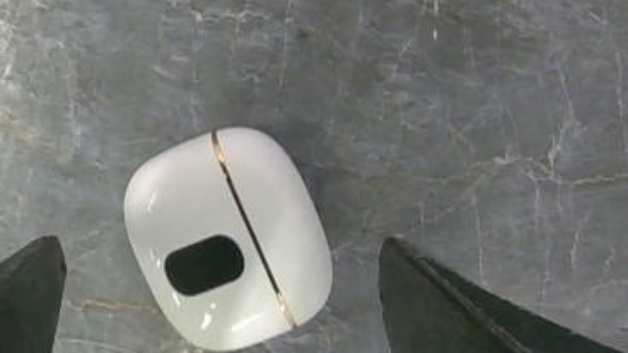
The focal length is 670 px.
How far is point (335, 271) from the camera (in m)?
0.18
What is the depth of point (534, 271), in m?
0.18
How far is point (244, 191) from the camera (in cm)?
15.4
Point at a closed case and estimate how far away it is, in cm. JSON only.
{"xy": [229, 239], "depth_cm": 15.5}
